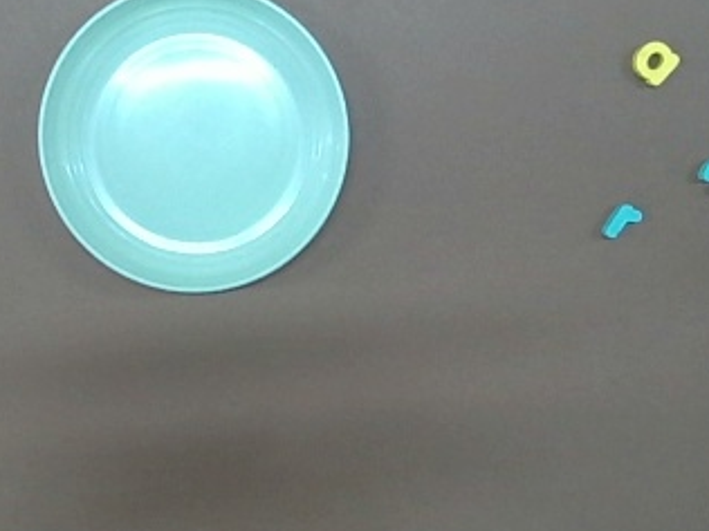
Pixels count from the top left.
**Does the surface at (x=467, y=191) sit beyond the 40 cm mark from the camera?**
Yes

**How far does the surface at (x=373, y=491) lie from the point of view of this shot? Use a full sentence.**
The estimated depth of the surface at (x=373, y=491) from the camera is 61.8 cm.

**Tell me how far into the scene the surface at (x=514, y=258) sits, measured from the camera. Use a full sentence.**
In this image, the depth of the surface at (x=514, y=258) is roughly 60.6 cm.

**The surface at (x=380, y=213) is how far from the camera? Use a full sentence.**
The distance between the lens and the surface at (x=380, y=213) is 59.0 cm.

**In the actual world, the surface at (x=117, y=328) is how far from the surface at (x=380, y=213)? Use a full sentence.**
The distance from the surface at (x=117, y=328) to the surface at (x=380, y=213) is 19.4 cm.

